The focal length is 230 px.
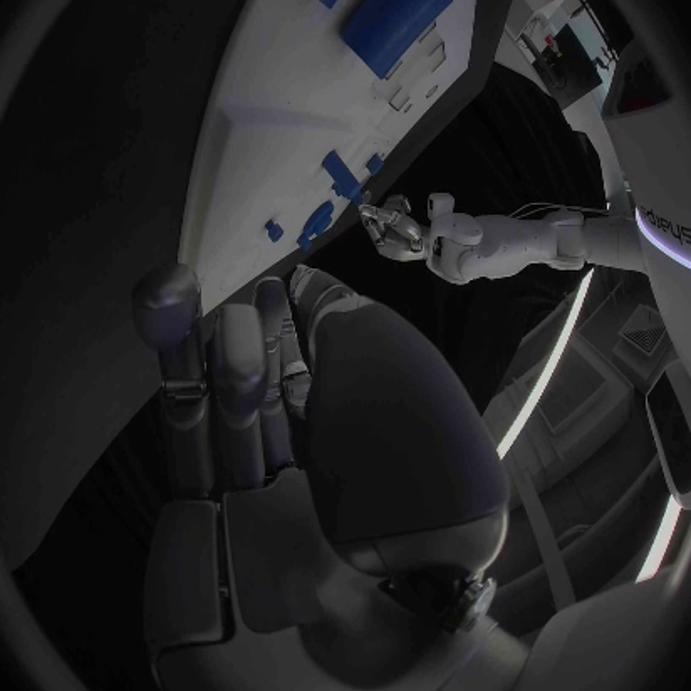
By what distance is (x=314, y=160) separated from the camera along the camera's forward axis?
0.177m

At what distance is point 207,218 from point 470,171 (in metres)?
1.143

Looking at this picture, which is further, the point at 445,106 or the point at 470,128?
the point at 470,128

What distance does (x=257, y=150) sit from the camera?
0.374 ft

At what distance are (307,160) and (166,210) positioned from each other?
120mm

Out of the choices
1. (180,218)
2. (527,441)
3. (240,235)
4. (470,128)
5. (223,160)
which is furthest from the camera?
(527,441)

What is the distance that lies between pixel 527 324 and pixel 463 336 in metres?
0.564

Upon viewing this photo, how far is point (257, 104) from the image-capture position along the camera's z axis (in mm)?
88

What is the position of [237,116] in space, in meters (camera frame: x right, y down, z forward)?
(-0.055, -0.094, 0.084)

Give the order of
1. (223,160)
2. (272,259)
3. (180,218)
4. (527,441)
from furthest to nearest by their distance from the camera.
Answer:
1. (527,441)
2. (272,259)
3. (180,218)
4. (223,160)

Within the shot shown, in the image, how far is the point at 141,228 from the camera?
0.099 m

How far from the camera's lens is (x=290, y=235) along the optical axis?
32.1cm

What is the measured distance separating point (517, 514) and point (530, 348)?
1538 millimetres

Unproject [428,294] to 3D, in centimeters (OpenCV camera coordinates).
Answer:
(36.9, -17.9, 95.5)

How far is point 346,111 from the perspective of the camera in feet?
0.504

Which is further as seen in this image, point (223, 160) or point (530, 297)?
point (530, 297)

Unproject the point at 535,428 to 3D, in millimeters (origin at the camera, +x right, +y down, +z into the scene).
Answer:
(1842, 664, 1697)

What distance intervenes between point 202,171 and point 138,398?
0.286 m

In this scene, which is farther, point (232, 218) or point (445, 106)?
point (445, 106)

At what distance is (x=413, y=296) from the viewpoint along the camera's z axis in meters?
0.955

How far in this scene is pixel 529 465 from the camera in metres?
1.546

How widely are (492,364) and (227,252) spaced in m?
1.335

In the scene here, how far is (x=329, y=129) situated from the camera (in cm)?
15.7
